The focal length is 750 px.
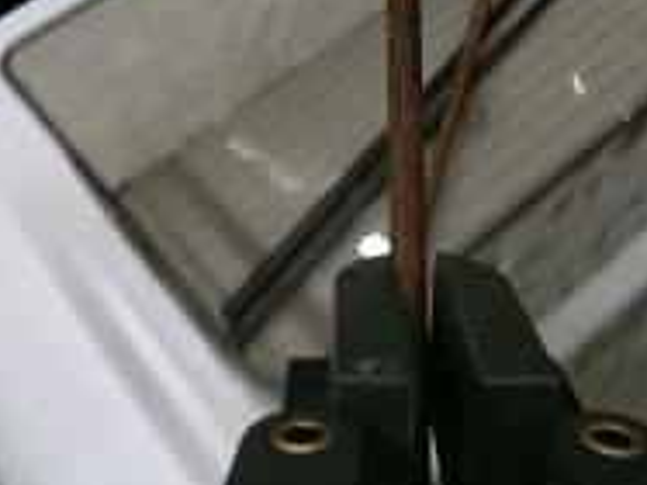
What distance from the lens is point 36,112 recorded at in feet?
0.726

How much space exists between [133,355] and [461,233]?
121 mm

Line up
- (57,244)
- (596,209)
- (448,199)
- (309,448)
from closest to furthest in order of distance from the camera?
(309,448)
(596,209)
(448,199)
(57,244)

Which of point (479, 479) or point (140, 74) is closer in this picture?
point (479, 479)

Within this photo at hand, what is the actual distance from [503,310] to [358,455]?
0.029 metres

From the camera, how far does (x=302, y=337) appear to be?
0.250 meters

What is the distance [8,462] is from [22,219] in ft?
0.331

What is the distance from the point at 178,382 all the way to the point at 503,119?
0.154 metres

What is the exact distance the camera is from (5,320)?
0.277m

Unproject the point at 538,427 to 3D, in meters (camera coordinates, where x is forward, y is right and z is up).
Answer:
(0.072, 0.021, -0.018)

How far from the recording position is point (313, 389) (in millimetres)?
84

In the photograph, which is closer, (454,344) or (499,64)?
(454,344)

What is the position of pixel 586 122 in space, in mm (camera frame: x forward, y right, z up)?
(278, 98, 44)

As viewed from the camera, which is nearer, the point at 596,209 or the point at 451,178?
the point at 596,209

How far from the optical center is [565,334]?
0.770ft

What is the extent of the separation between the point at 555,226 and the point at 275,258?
0.103 meters

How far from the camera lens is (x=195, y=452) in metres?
0.235

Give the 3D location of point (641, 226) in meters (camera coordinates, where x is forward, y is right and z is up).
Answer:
(0.245, 0.105, 0.005)

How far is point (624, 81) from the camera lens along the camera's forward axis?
0.285 meters

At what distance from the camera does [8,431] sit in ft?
0.825

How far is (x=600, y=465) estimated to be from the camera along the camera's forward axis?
6.4cm

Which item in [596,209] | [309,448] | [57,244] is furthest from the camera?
[57,244]

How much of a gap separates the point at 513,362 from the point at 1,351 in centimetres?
23.8
